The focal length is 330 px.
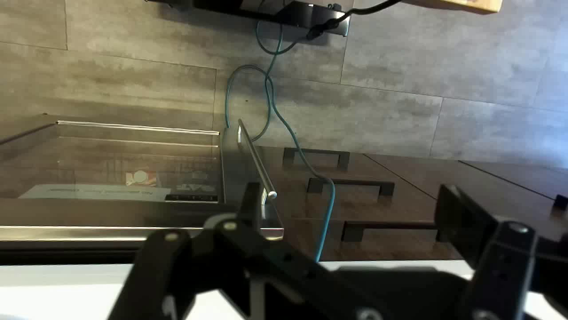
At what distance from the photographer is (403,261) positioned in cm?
50.1

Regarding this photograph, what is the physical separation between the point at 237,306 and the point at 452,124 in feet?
4.980

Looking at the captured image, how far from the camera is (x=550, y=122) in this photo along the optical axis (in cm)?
151.4

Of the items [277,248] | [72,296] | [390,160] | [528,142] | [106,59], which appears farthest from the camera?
[528,142]

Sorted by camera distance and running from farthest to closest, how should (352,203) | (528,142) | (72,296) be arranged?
(528,142) > (352,203) > (72,296)

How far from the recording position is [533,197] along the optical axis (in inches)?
38.09

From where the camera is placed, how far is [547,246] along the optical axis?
0.372 ft

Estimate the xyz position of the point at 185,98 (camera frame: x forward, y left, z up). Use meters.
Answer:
(1.175, 0.364, 0.225)

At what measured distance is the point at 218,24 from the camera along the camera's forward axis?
1129 mm

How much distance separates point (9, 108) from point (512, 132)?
198.9cm

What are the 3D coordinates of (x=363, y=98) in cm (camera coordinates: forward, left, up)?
(130.9, -30.9, 25.1)

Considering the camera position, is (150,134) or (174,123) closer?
(150,134)

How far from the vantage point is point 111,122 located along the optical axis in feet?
3.619

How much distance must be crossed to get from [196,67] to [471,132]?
1.192m

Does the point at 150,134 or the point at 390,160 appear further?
the point at 390,160

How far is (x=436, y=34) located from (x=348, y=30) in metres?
0.365

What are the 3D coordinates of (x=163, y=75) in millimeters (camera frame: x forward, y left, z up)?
(1140, 429, 301)

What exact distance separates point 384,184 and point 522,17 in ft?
3.589

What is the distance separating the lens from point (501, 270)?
0.282ft

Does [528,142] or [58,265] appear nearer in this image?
[58,265]

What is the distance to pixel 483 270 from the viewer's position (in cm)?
8.6

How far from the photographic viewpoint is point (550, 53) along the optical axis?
1402 millimetres

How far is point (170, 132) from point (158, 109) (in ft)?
0.491
